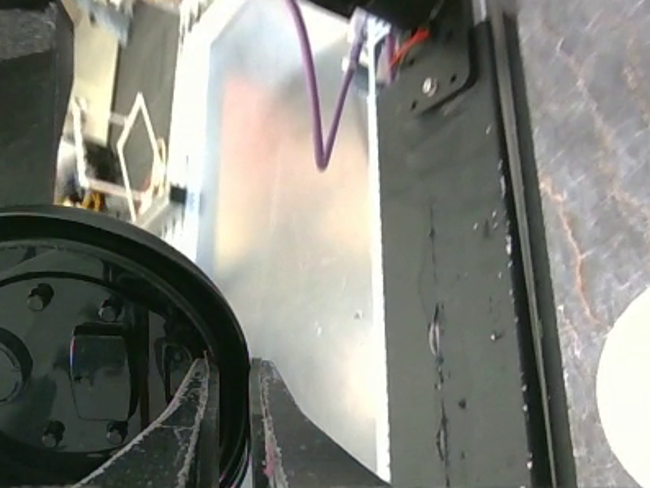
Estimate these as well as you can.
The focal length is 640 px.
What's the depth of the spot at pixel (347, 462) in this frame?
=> The range from the camera to the spot at pixel (347, 462) is 3.4 in.
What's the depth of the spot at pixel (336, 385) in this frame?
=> The range from the camera to the spot at pixel (336, 385) is 20.9 in.
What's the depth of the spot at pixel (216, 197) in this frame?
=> The range from the camera to the spot at pixel (216, 197) is 32.5 in.
